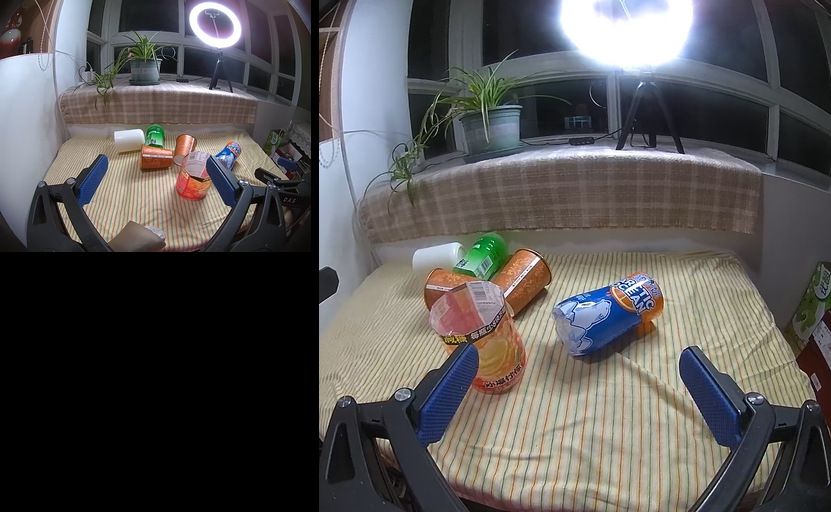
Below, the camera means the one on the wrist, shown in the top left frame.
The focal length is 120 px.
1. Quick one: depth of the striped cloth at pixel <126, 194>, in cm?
about 25.1 cm
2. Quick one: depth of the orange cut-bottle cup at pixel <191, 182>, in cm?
about 20.7 cm
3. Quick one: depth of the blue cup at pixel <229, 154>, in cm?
about 28.7 cm
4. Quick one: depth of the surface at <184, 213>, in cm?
about 20.4 cm
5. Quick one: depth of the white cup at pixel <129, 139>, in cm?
about 37.1 cm
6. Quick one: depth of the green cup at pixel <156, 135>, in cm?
about 39.2 cm
